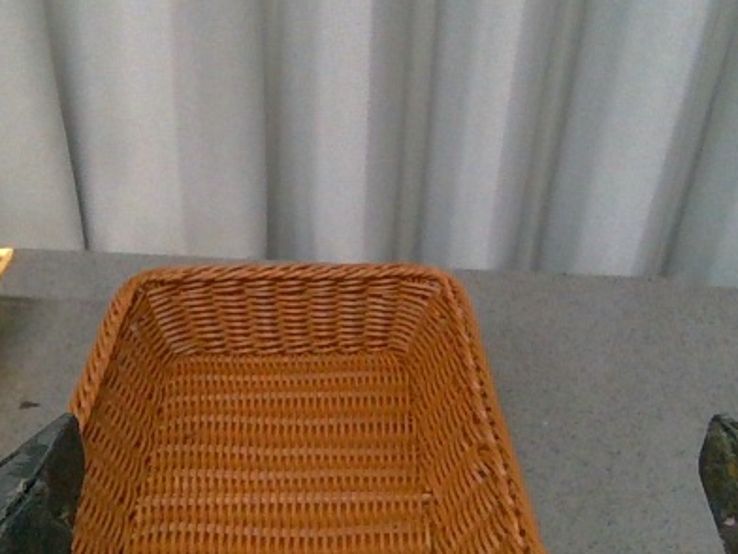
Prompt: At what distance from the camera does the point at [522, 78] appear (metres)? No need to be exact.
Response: Close to 0.62 metres.

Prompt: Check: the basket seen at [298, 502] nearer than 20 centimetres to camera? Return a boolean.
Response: false

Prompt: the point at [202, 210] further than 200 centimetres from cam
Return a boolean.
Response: false

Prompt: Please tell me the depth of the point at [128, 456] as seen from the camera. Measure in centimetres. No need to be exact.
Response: 44 centimetres from the camera.

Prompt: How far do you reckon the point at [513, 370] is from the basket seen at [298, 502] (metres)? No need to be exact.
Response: roughly 0.21 metres

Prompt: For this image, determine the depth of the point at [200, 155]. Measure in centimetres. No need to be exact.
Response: Around 63 centimetres.

